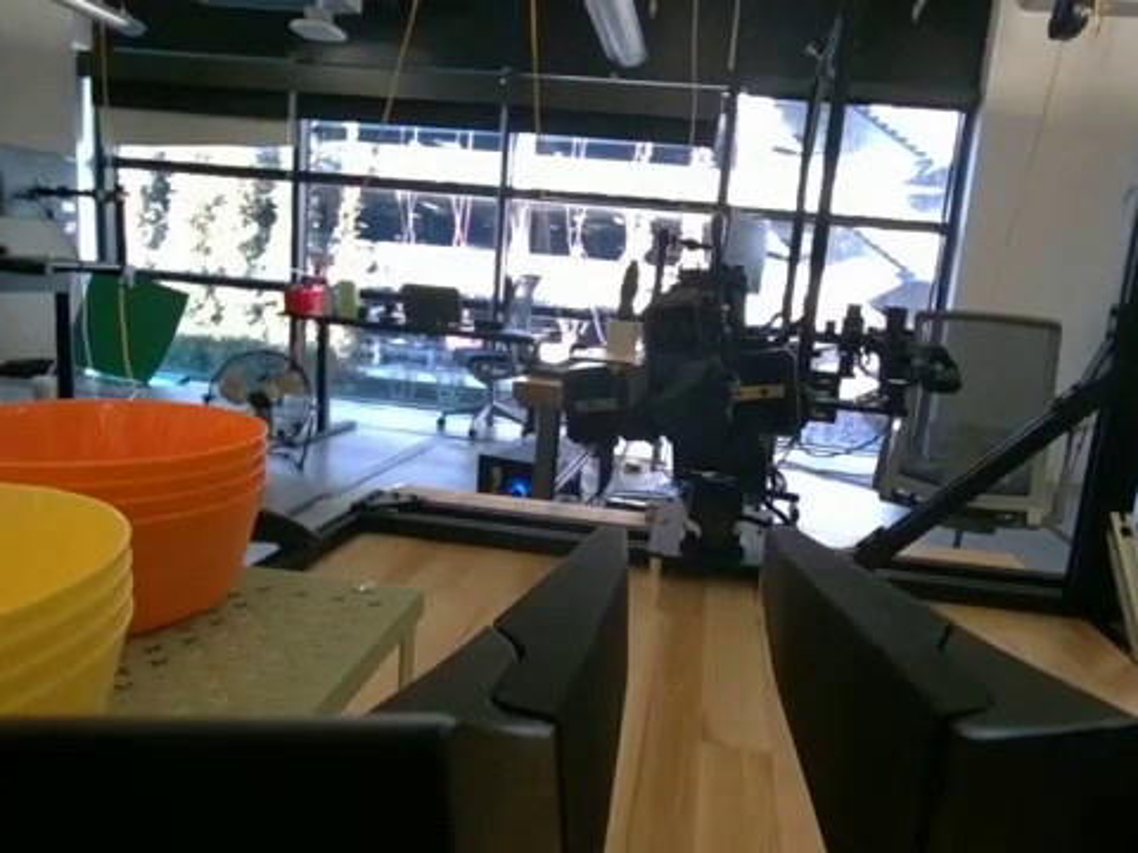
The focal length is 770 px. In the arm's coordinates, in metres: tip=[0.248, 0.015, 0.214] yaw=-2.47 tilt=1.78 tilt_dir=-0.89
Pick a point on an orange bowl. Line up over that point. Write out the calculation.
Orange bowl: at (186, 543)
Where the gripper would land: below the picture
Gap right in the picture ≈ -0.160 m
Gap up in the picture ≈ 0.145 m
Picture right, in the arm's axes = (cos(yaw), sin(yaw)) = (cos(-2.47), sin(-2.47)) = (-0.783, -0.622)
Picture up, in the arm's axes = (-sin(yaw), cos(yaw)) = (0.622, -0.783)
Move = gap right * picture right + gap up * picture up = -0.160 * (-0.783, -0.622) + 0.145 * (0.622, -0.783) = (0.215, -0.014) m
Target = tip + move = (0.248, 0.015) + (0.215, -0.014) = (0.463, 0.001) m
Distance to move = sqrt(0.215^2 + (-0.014)^2) = 0.215 m
Lined up before moving (within 0.02 m)? 0.215 >= 0.02, so no
